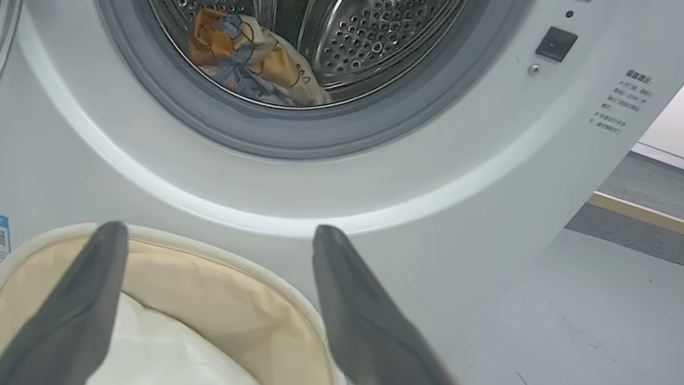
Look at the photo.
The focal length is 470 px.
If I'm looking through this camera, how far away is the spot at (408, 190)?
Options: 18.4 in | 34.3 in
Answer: 18.4 in
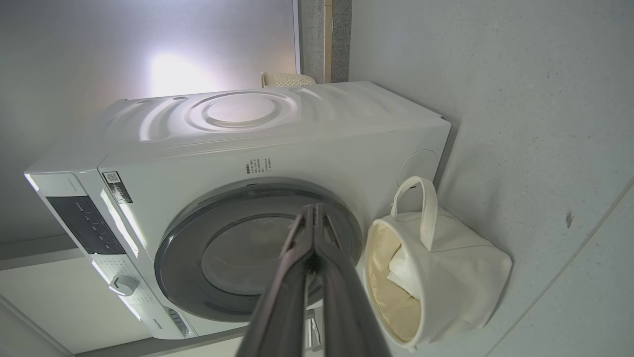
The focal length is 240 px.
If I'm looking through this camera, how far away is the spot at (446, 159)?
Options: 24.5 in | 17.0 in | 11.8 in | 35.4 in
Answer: 24.5 in
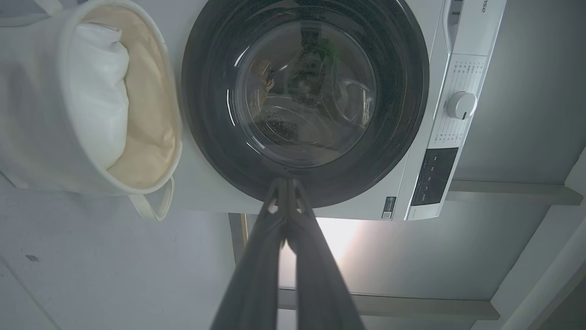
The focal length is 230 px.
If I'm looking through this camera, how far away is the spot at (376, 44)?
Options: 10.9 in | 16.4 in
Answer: 16.4 in
